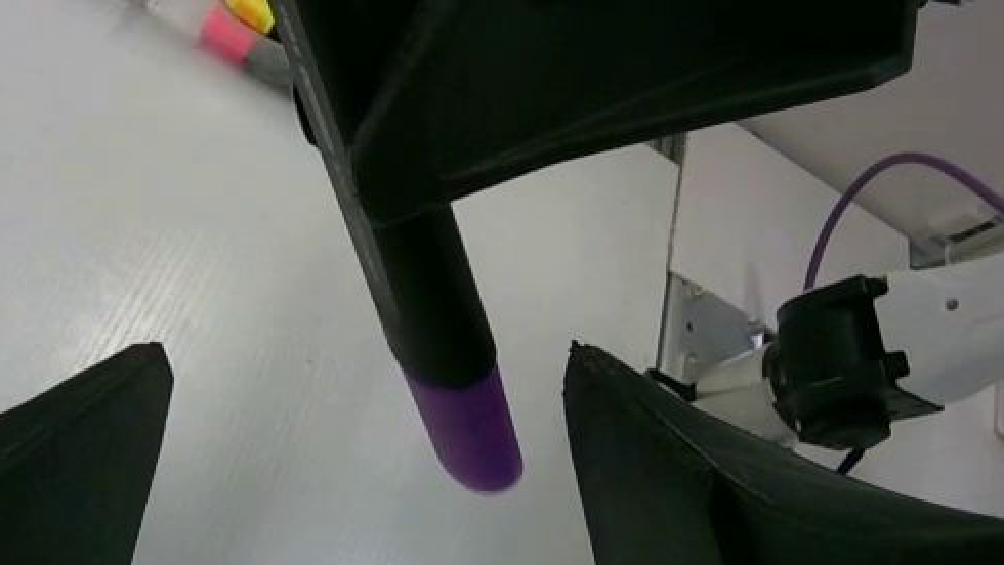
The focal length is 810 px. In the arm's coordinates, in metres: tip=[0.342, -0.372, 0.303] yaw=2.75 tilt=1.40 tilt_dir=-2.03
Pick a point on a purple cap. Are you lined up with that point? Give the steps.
Purple cap: pixel (472, 430)
Spot straight below the gripper: (358, 362)
Gap right in the picture ~ 0.021 m
Gap up in the picture ~ -0.013 m
Picture right, in the arm's axes = (cos(yaw), sin(yaw)) = (cos(2.75), sin(2.75)) = (-0.924, 0.382)
Picture up, in the arm's axes = (-sin(yaw), cos(yaw)) = (-0.382, -0.924)
Move = gap right * picture right + gap up * picture up = 0.021 * (-0.924, 0.382) + (-0.013) * (-0.382, -0.924) = (-0.014, 0.020) m
New position = tip + move = (0.342, -0.372) + (-0.014, 0.020) = (0.328, -0.352) m
Length of the move = sqrt((-0.014)**2 + 0.020**2) = 0.024 m
Lined up (within 0.02 m)? 0.024 >= 0.02, so no
